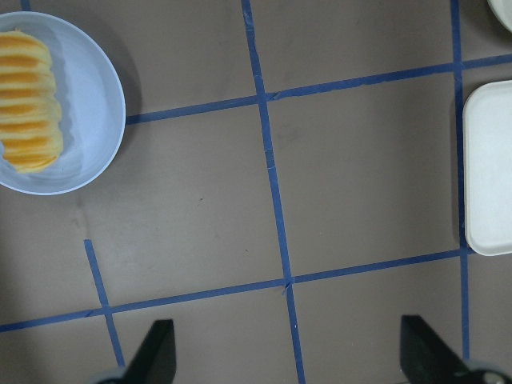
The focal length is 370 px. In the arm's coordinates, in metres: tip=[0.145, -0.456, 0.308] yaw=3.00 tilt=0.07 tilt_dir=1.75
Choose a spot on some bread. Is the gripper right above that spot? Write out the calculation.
Bread: at (30, 115)
Where the gripper would land: (262, 197)
Gap right in the image ≈ -0.249 m
Gap up in the image ≈ 0.104 m
Image right, in the arm's axes = (cos(yaw), sin(yaw)) = (cos(3.00), sin(3.00)) = (-0.990, 0.141)
Image up, in the arm's axes = (-sin(yaw), cos(yaw)) = (-0.141, -0.990)
Move = gap right × image right + gap up × image up = -0.249 × (-0.990, 0.141) + 0.104 × (-0.141, -0.990) = (0.232, -0.138) m
New position = tip + move = (0.145, -0.456) + (0.232, -0.138) = (0.377, -0.594) m
Distance to move = √(0.232² + (-0.138)²) = 0.270 m
Lined up (within 0.02 m)? 0.270 ≥ 0.02, so no
